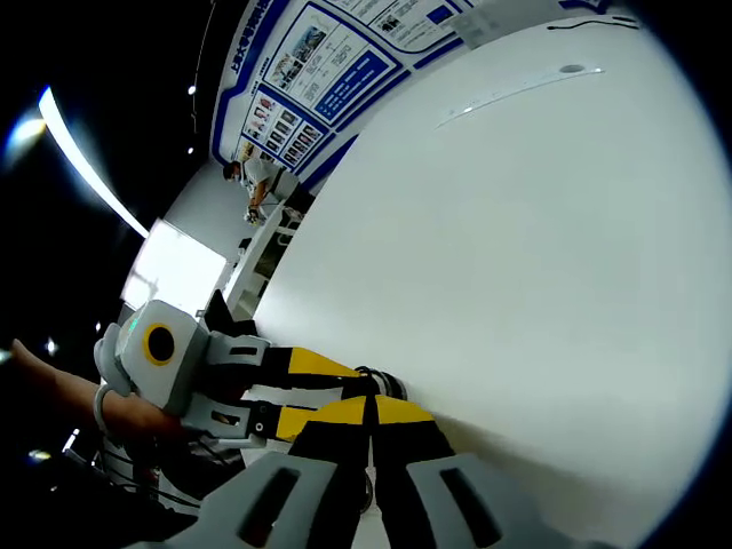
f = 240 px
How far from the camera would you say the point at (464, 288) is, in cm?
14.8 cm, roughly.
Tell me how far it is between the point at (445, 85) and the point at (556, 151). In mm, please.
It comes to 479 mm.
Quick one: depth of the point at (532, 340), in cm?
9.8 cm or so.
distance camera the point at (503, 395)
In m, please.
Looks like 0.096 m.
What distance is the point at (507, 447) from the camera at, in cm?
7.9 cm.
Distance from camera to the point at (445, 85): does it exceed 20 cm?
Yes.
